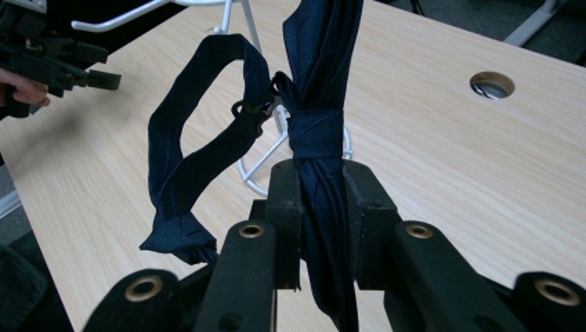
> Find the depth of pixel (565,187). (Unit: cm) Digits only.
28.8
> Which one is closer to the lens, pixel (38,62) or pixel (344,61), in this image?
pixel (344,61)
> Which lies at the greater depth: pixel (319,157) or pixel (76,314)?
pixel (76,314)
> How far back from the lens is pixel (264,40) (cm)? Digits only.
50.1
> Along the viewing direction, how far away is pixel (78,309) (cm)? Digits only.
29.8
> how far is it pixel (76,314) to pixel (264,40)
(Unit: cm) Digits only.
44.4
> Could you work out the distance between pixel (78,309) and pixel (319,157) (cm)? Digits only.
33.5
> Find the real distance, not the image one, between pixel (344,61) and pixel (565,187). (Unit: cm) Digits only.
32.3
